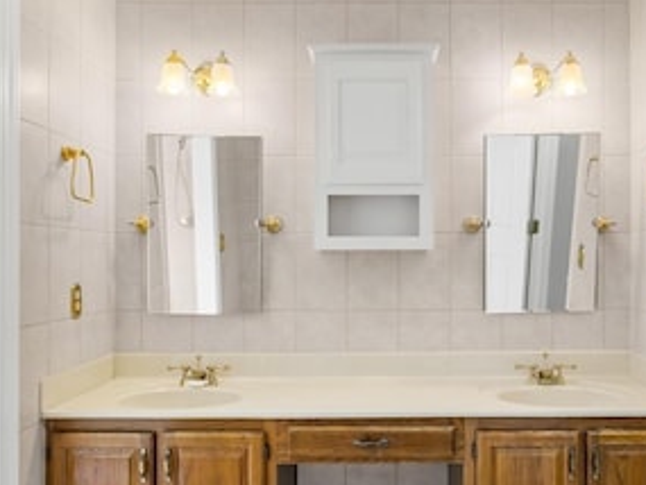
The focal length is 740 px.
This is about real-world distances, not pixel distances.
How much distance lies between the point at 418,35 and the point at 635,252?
4.14 ft

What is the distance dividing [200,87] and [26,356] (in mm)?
1246

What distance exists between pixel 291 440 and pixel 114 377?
1.00 metres

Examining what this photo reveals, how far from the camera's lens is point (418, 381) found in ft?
9.80

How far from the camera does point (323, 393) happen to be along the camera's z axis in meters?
2.70

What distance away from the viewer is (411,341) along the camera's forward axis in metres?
3.07

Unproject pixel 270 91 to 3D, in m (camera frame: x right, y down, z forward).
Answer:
(-0.21, -0.62, 3.14)

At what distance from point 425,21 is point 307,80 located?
0.55 meters

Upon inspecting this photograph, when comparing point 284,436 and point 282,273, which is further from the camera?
point 282,273

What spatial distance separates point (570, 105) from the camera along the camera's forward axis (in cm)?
303

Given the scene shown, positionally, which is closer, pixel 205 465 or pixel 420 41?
pixel 205 465

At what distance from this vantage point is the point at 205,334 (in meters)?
3.13

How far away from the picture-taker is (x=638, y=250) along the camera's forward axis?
2.89 meters

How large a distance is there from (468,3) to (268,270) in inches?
54.4

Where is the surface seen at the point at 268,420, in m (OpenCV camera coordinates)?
(-0.17, 0.59, 2.46)

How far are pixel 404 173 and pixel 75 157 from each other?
47.1 inches

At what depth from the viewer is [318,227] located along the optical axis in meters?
2.95

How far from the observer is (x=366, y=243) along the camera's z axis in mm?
2940

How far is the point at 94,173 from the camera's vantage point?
2.92 meters

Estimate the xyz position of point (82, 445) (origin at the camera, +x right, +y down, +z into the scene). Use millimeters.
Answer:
(-775, 664, 2488)
